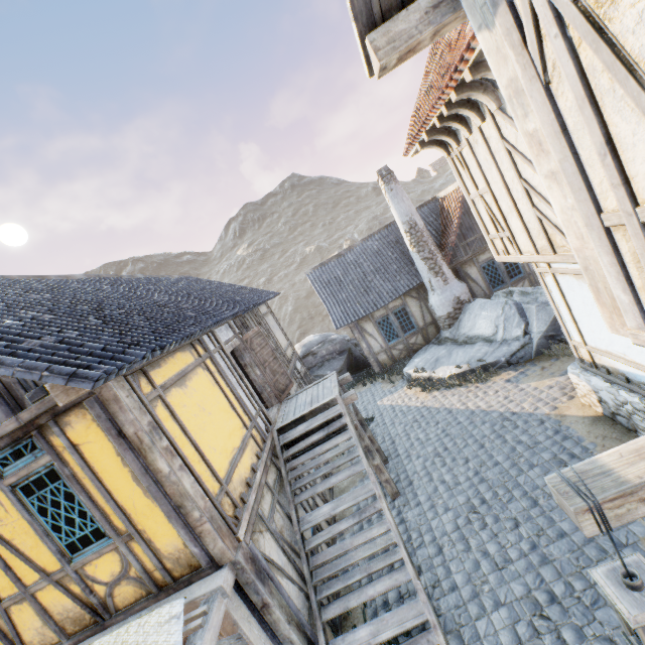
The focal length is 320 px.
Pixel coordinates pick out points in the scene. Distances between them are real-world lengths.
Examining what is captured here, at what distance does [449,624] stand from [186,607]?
3986mm

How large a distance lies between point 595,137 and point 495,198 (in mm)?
4229

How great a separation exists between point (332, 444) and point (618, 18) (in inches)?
266

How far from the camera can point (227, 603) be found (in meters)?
3.98

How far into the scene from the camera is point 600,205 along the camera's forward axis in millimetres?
2168

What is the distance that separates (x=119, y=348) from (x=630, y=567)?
15.2ft

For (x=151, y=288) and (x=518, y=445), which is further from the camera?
(x=151, y=288)

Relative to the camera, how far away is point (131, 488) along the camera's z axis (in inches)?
163

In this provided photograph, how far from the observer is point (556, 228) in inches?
181

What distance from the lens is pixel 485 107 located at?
183 inches

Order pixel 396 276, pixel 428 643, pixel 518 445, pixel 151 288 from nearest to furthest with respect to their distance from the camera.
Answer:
pixel 428 643, pixel 518 445, pixel 151 288, pixel 396 276

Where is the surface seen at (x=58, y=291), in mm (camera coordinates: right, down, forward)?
(-5226, -609, 6395)

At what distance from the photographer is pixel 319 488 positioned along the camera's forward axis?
638 cm

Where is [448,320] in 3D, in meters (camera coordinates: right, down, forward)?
(5.44, -0.06, 13.86)

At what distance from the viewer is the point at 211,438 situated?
5320 millimetres

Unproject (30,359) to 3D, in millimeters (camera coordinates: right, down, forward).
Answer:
(-2845, 359, 3145)

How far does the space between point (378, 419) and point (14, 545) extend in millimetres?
9809

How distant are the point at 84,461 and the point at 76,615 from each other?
233cm

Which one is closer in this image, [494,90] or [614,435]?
[494,90]

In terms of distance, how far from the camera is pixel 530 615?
461cm

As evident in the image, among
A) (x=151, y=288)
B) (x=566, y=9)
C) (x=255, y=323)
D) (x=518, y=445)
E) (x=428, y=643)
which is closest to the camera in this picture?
(x=566, y=9)

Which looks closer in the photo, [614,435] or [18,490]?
[18,490]

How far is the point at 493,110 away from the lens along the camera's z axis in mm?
4438
